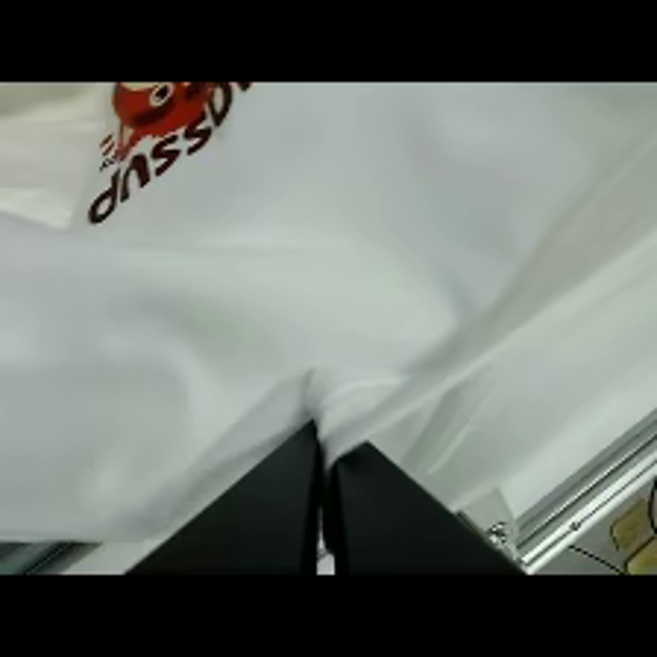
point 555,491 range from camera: 47.8 centimetres
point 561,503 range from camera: 48.4 centimetres
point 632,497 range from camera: 51.0 centimetres
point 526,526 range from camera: 48.0 centimetres
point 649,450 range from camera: 49.7 centimetres
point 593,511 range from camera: 49.9 centimetres
